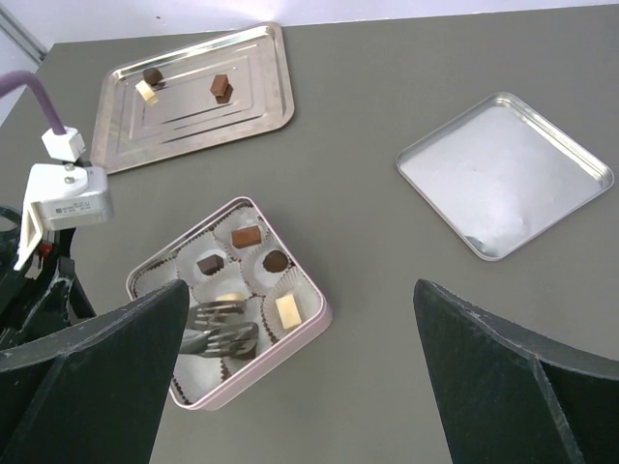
| camera-nearest of the spot at pixel 91,295 and the box at 280,353 | the box at 280,353 |
| camera-nearest of the spot at pixel 429,341 and the spot at pixel 427,153 | the spot at pixel 429,341 |
| camera-nearest of the spot at pixel 26,160 and the spot at pixel 456,126 | the spot at pixel 456,126 |
| camera-nearest of the spot at pixel 426,393 and the spot at pixel 529,445 | the spot at pixel 529,445 |
